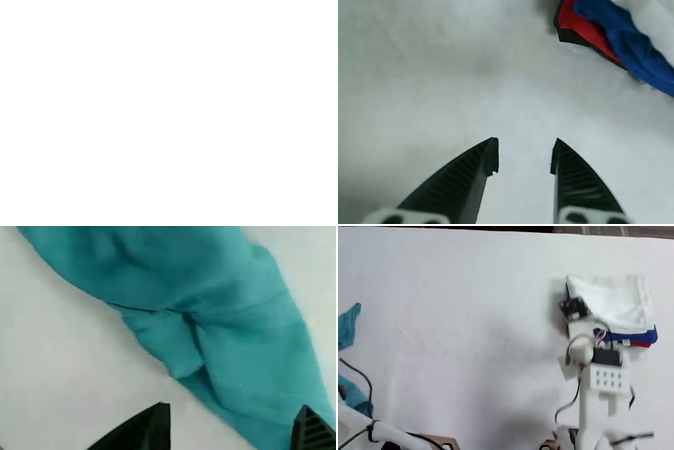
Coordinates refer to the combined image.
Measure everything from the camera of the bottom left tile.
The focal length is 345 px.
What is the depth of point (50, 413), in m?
0.233
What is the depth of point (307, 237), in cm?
18.7
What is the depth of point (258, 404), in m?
0.187
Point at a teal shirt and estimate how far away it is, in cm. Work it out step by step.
Location: (194, 311)
Edge pixels: (136, 338), (237, 227)
Size in pixels = sqrt((237 - 136)^2 + (338 - 227)^2) = 150 px
Physical size: about 7.7 cm
Distance from the camera = focal length * physical size / size in pixels = 345 * 7.7 / 150 = 17.7 cm
